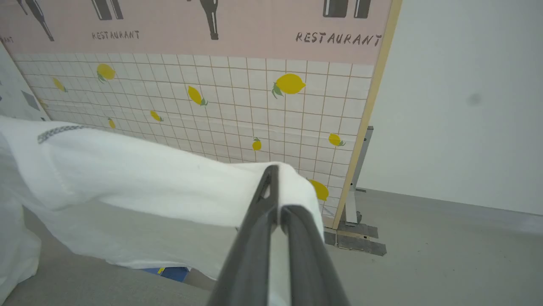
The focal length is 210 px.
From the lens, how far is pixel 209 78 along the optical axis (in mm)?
570

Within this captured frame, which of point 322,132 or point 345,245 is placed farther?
point 345,245

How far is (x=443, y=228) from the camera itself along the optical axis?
2.578 feet

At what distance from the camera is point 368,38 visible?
417 mm

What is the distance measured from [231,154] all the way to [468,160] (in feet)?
2.666

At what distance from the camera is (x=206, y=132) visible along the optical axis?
0.689 m

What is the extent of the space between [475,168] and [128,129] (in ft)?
4.175

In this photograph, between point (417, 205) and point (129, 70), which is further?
point (417, 205)

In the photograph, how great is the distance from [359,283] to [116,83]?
3.347 feet

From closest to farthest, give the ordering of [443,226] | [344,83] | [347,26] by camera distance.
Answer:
[347,26] < [344,83] < [443,226]

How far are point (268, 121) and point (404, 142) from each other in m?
0.488

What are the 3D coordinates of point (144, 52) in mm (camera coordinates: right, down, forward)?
(-352, -276, 572)

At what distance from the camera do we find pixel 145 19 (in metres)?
0.517

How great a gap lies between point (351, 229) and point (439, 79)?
1.907 ft

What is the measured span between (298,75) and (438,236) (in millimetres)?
799

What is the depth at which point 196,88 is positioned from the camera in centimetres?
59.8

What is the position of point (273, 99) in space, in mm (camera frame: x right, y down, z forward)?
(6, -137, 554)

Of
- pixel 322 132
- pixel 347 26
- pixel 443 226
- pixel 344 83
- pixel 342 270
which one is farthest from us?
pixel 443 226

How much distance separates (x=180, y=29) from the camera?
1.667 ft

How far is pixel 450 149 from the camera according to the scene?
2.268 feet

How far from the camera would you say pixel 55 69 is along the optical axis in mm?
706

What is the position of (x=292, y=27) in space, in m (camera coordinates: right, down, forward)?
(0.046, -0.264, 0.443)

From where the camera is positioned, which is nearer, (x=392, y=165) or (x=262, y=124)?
(x=262, y=124)
